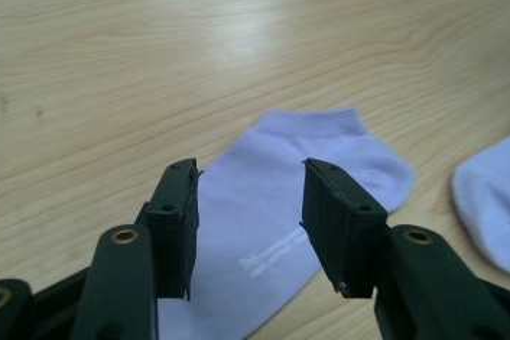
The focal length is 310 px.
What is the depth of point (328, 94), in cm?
22.5
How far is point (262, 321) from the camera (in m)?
0.141
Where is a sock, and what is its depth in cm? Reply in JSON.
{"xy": [257, 264], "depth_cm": 15.3}
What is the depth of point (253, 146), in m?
0.181
